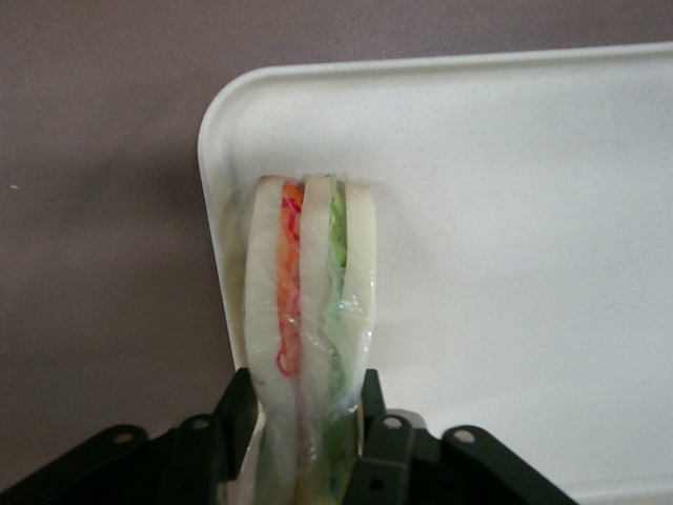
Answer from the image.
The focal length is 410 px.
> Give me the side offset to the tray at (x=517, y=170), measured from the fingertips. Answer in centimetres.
Estimate: 9.8cm right.
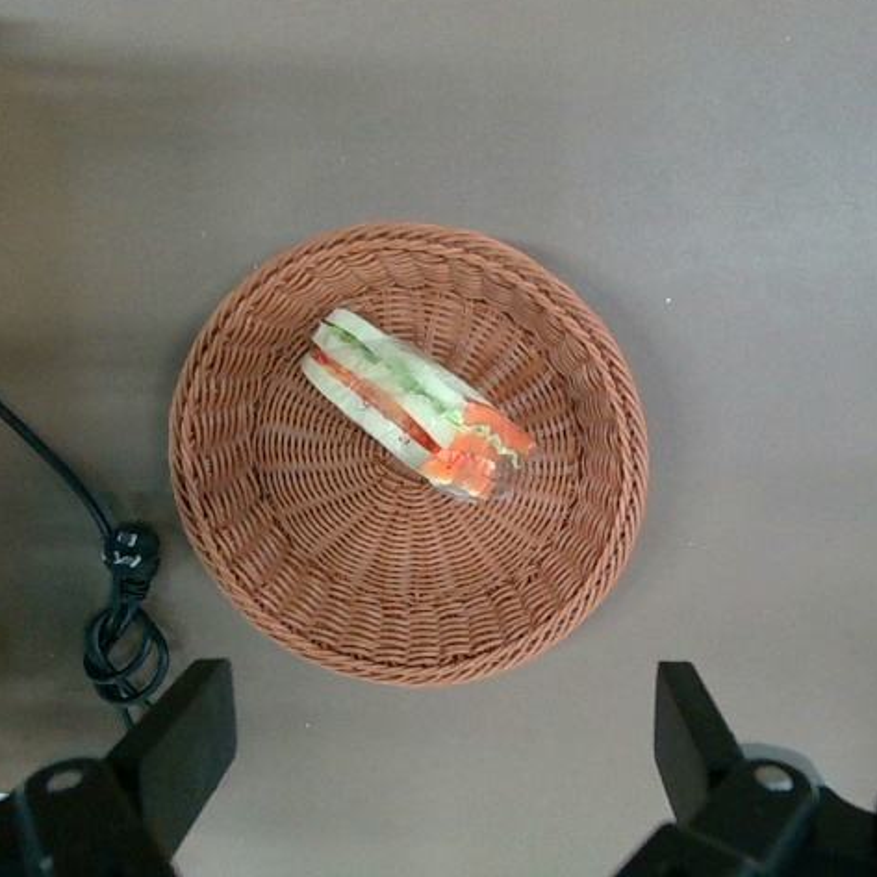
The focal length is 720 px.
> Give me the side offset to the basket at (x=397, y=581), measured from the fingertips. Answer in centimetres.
Estimate: 6.0cm left.
